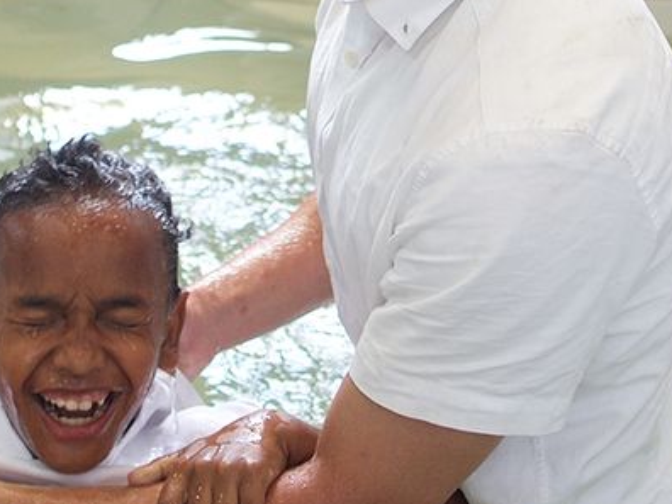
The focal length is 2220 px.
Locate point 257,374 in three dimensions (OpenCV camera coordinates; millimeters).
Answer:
(-116, 180, 3275)

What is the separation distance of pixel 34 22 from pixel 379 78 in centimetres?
301

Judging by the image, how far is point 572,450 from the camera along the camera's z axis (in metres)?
2.08

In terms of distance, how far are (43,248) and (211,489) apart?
0.89ft

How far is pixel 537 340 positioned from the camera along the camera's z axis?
1.91 meters

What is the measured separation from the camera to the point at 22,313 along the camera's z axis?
206cm

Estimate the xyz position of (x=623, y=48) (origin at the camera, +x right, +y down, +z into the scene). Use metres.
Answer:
(0.25, -0.18, 1.94)

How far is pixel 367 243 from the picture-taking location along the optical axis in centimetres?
206

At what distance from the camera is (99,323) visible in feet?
6.80

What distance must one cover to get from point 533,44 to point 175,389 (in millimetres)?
618

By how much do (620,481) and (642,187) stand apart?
354 mm

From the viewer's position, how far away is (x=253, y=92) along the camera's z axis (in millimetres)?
4503

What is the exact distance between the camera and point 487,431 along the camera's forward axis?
76.4 inches

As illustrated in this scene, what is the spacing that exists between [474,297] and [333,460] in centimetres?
22

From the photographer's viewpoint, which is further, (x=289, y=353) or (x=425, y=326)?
(x=289, y=353)

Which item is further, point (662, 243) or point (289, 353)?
point (289, 353)

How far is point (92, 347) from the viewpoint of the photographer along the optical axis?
6.76 feet

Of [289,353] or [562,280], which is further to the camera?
[289,353]

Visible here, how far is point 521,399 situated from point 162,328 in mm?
390

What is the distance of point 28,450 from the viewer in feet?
7.10

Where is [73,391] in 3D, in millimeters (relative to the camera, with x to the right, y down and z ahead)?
(-245, 130, 2084)
